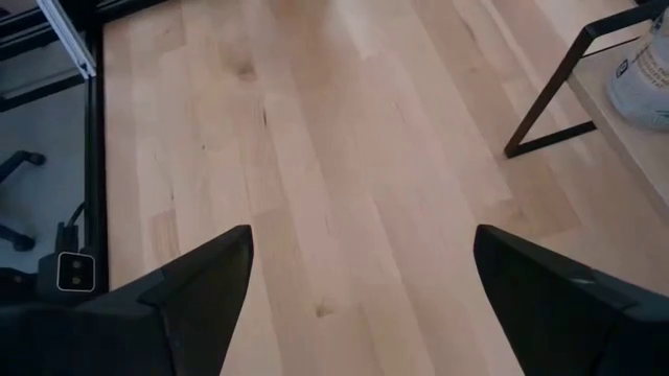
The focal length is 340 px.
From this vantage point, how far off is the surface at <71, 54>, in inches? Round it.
About 20 in.
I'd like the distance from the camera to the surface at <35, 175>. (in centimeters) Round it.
The camera is 156 cm from the surface at <35, 175>.
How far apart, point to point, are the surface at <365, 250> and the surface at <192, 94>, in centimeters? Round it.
Approximately 33 cm.
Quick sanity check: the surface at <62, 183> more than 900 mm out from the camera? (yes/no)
Yes.
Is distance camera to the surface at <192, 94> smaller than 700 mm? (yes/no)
Yes.
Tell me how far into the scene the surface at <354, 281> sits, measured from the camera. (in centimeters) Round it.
I'd say 36 cm.
